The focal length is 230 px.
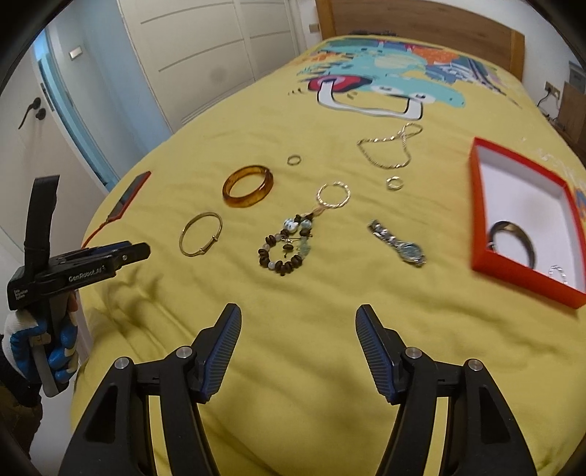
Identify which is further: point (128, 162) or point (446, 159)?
point (128, 162)

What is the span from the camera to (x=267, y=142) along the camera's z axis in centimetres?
36.2

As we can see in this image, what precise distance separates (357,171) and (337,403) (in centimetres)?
26.2

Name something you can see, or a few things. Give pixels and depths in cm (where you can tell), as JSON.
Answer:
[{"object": "red box", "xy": [480, 204], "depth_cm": 18.6}, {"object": "watch", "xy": [399, 244], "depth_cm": 21.2}, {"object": "chain", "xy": [392, 146]}, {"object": "dark bangle", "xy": [515, 238]}, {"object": "beaded bracelet", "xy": [288, 246]}]

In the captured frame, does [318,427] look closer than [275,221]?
Yes

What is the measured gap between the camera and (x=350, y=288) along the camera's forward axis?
200mm

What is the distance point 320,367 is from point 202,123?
2.232ft

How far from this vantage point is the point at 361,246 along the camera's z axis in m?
0.221

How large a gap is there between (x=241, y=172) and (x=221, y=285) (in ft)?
0.582

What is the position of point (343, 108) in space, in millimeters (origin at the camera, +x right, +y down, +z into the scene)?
(93, -289, 389)

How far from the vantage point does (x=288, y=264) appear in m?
0.224

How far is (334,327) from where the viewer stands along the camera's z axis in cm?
18.3

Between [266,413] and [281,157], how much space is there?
1.073 ft

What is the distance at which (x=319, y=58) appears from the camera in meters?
0.804

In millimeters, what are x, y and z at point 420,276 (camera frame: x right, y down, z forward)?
(114, 25, 189)

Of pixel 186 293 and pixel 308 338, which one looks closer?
pixel 308 338

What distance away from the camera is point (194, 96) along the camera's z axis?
84.5 centimetres

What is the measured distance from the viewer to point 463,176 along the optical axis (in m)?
0.236
